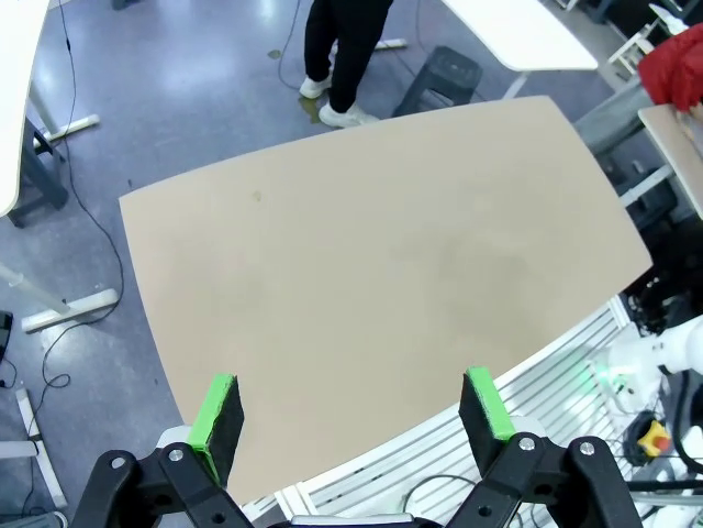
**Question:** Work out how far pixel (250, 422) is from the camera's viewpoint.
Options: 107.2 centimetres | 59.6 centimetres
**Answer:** 59.6 centimetres

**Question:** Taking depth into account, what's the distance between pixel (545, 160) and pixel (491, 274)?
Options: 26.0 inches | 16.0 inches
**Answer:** 16.0 inches

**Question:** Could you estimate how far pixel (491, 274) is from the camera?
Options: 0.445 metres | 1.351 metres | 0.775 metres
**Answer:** 0.775 metres

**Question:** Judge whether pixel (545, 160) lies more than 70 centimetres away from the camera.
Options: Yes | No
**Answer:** Yes

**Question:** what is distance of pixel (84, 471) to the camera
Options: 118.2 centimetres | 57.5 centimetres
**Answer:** 118.2 centimetres

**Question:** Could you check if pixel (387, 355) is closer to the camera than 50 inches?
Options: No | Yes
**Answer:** Yes

